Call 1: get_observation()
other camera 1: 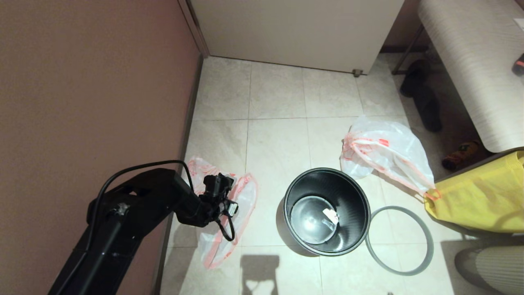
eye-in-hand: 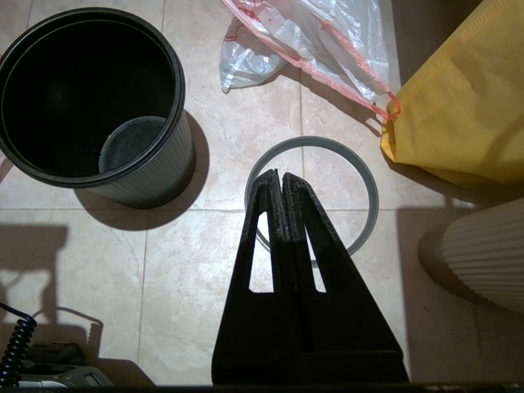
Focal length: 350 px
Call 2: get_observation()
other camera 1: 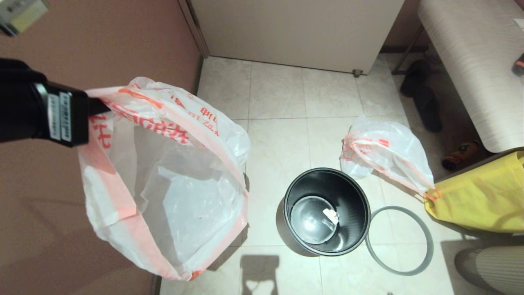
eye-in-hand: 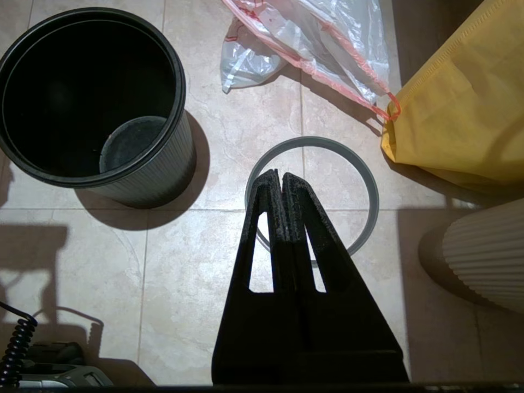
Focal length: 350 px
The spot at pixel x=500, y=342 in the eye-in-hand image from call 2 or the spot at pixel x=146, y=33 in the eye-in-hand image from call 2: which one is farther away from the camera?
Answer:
The spot at pixel x=500, y=342 in the eye-in-hand image from call 2
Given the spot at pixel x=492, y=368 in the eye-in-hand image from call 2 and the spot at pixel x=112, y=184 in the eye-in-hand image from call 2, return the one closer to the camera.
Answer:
The spot at pixel x=112, y=184 in the eye-in-hand image from call 2
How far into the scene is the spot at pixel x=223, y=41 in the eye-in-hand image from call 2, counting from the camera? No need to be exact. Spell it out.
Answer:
Seventy-six centimetres
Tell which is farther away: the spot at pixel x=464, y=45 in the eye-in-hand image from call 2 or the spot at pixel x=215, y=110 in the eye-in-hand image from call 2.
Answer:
The spot at pixel x=215, y=110 in the eye-in-hand image from call 2
